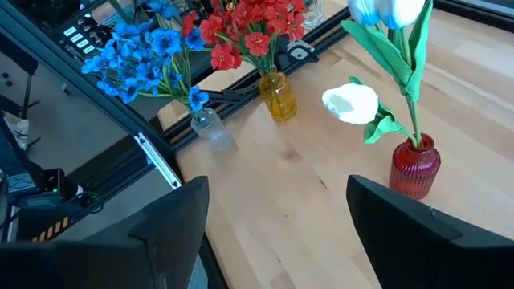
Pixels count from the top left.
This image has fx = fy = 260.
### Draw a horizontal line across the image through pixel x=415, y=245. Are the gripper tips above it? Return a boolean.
True.

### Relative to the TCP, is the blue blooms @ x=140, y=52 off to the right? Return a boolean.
false

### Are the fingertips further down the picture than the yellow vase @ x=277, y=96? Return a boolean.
True.

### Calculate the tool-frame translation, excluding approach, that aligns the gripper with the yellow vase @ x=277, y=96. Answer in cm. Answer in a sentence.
Shift 3.3cm to the right and 4.5cm down.

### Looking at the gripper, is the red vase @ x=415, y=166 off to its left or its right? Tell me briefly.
Right, I think.

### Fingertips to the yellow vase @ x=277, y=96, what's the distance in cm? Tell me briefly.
44.0cm from the fingertips.

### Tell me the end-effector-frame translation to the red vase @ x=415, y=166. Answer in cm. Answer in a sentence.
You'd move 20.0cm to the right, 9.5cm down and 21.4cm forward.

